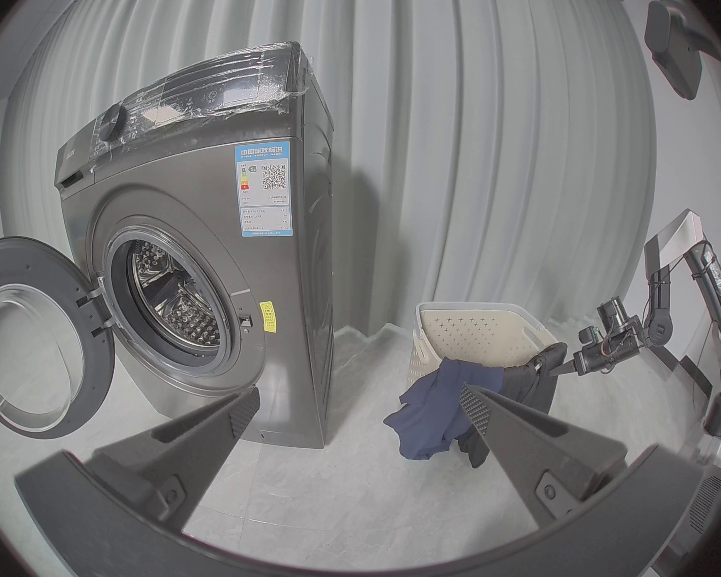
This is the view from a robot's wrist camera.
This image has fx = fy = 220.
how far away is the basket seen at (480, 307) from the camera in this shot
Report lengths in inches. 25 inches.
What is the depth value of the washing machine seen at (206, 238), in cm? 25 centimetres.
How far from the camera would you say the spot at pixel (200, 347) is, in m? 0.44 metres.
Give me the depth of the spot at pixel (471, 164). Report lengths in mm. 697 millimetres.
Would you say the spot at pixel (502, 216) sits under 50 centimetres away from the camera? No.
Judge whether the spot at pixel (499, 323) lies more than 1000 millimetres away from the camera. No.
